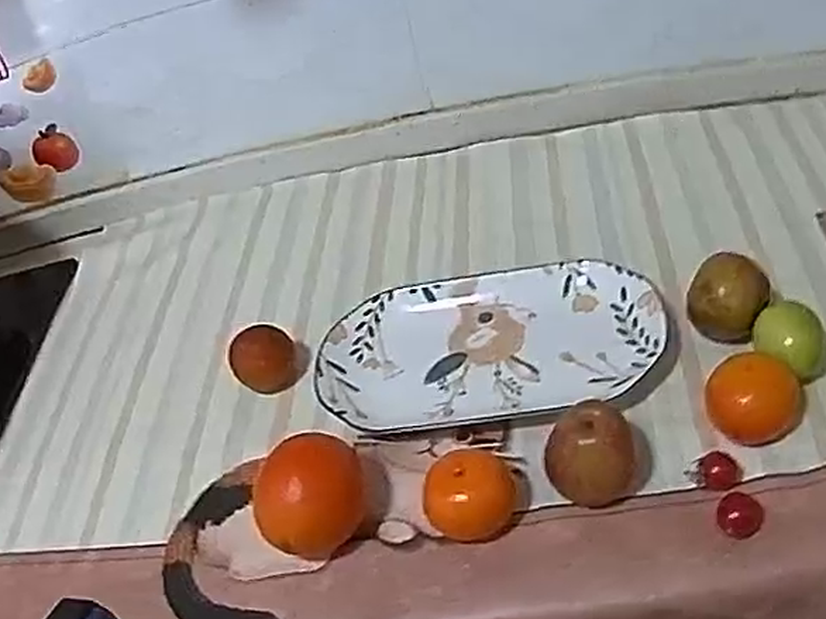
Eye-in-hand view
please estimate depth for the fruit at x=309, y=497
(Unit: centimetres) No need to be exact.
It's about 56 centimetres away.
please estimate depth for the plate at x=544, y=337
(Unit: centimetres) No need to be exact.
It's about 68 centimetres away.
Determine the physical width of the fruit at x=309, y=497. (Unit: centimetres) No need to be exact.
Close to 8 centimetres.
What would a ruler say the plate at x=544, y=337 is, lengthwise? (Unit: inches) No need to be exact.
Roughly 11 inches.
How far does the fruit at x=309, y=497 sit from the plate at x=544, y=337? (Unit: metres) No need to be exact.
It comes to 0.23 metres.
